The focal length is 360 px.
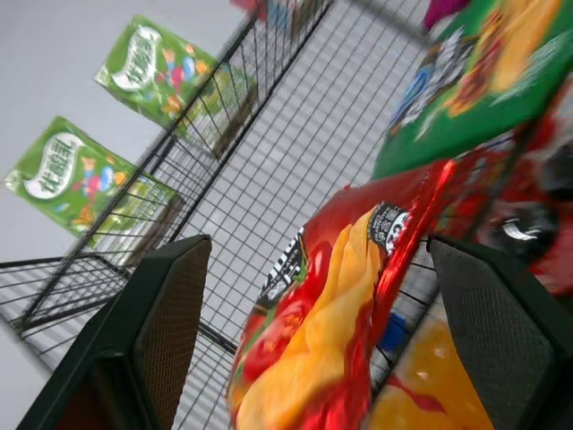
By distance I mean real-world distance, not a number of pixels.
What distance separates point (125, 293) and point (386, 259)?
75mm

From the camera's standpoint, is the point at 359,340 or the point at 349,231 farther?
the point at 349,231

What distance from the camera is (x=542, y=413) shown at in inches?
2.42

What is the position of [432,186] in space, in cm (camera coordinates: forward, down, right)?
(10.6, -0.9, 4.4)

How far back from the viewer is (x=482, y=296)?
0.260ft

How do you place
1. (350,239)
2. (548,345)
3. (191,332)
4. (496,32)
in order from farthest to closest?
(496,32) > (350,239) > (191,332) > (548,345)

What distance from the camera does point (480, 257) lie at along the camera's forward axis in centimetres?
8.2

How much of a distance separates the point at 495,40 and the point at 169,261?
0.755 feet

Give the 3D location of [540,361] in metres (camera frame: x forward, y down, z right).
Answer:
(0.060, 0.025, 0.044)

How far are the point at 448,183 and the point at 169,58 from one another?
535mm

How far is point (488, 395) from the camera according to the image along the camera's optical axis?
75 mm

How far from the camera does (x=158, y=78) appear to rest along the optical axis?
21.03 inches

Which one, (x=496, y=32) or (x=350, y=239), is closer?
(x=350, y=239)

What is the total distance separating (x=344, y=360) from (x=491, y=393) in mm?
38

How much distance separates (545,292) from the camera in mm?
71

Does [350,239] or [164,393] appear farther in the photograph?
[350,239]

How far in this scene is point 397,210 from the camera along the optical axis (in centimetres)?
11.9

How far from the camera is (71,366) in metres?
0.06

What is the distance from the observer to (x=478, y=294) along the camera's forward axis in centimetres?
8.1

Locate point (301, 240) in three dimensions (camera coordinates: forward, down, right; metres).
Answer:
(0.229, 0.016, 0.009)

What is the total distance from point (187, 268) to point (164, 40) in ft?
1.80

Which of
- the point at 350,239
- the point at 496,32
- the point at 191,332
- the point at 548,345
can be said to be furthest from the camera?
the point at 496,32
